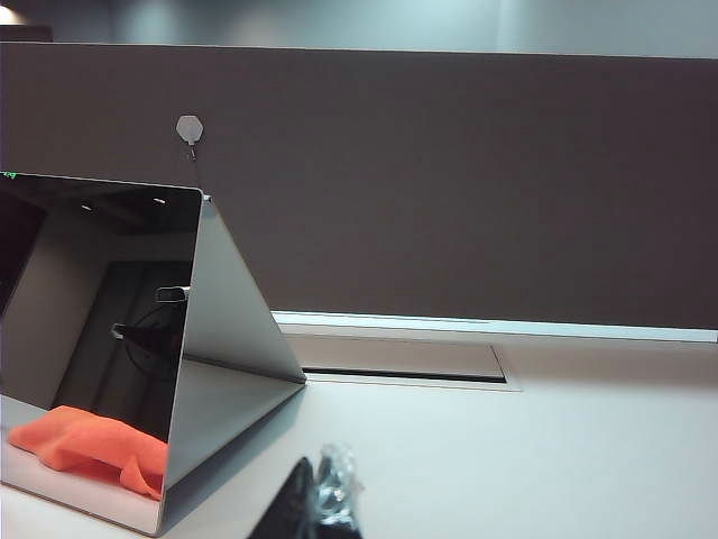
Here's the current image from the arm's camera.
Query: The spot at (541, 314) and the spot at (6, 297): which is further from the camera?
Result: The spot at (541, 314)
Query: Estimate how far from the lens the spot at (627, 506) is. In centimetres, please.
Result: Approx. 37.1 cm
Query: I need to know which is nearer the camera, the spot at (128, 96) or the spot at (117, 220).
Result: The spot at (117, 220)
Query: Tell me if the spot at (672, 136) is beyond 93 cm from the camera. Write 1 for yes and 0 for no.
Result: 0
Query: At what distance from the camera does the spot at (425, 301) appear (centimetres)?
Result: Approx. 65.7 cm
